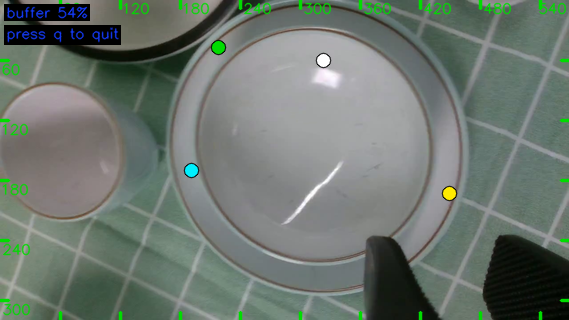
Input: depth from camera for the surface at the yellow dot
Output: 23.7 cm
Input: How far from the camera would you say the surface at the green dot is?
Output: 24.8 cm
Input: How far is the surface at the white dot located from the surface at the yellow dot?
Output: 11.0 cm
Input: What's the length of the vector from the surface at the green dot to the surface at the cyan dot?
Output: 7.8 cm
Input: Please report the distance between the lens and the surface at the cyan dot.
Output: 25.4 cm
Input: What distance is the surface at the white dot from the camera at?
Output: 25.0 cm
